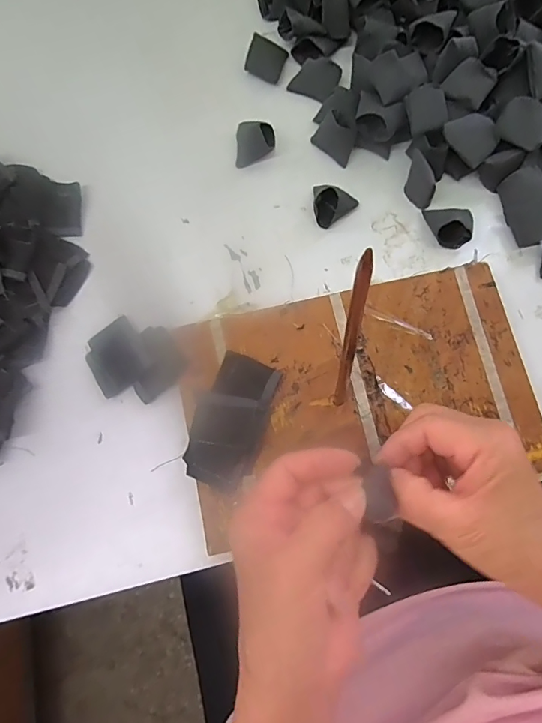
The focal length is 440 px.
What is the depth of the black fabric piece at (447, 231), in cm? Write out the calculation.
Opposite edges: (424, 220), (473, 220)
Actual span ≈ 4.2 cm
Span in pixels = 473 - 424 = 49 px
Depth = focal length × actual span / span in pixels = 440 × 4.2 / 49 = 37.7 cm
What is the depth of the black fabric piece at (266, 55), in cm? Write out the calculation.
Opposite edges: (247, 50), (283, 68)
Actual span ≈ 3.8 cm
Span in pixels = √((283 - 247)² + (68 - 50)²) = 40 px
Depth = focal length × actual span / span in pixels = 440 × 3.8 / 40 = 41.8 cm
